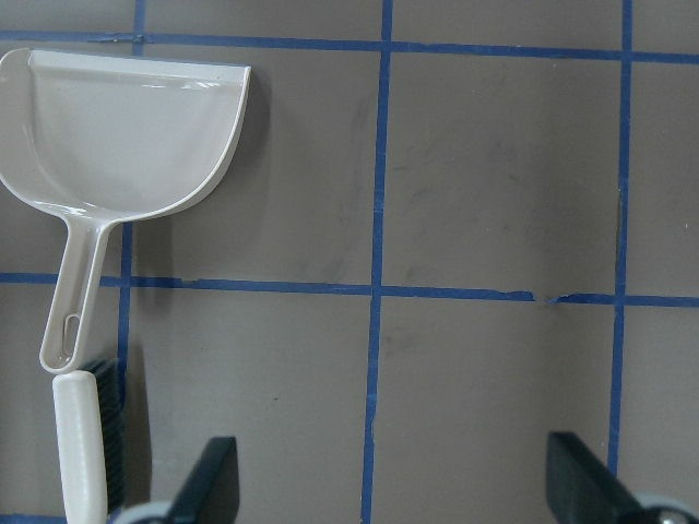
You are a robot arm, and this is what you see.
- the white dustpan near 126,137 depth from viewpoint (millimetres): 486
